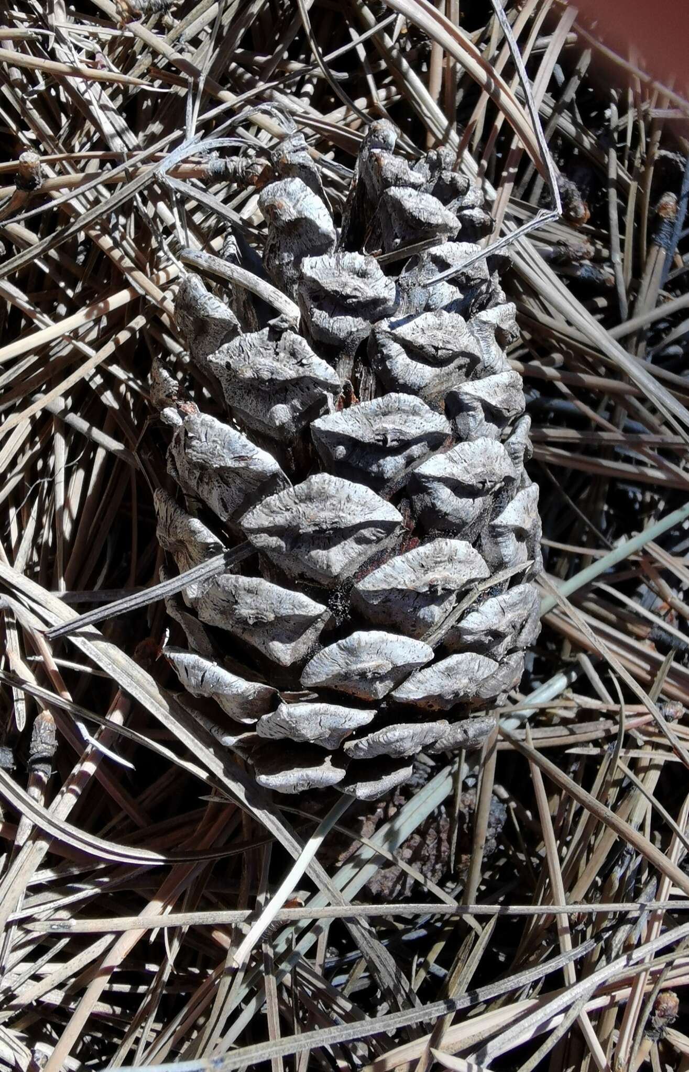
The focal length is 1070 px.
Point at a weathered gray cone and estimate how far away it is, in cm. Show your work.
Position in the image: (356, 484)
Edge pixels: (345, 790), (371, 125)
Size in pixels = √((371 − 345)² + (790 − 125)²) = 666 px
Physical size ≈ 7.8 cm
Depth = focal length × physical size / size in pixels = 1070 × 7.8 / 666 = 12.5 cm
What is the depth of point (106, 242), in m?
0.155
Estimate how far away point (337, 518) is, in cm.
11.9
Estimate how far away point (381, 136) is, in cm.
13.3
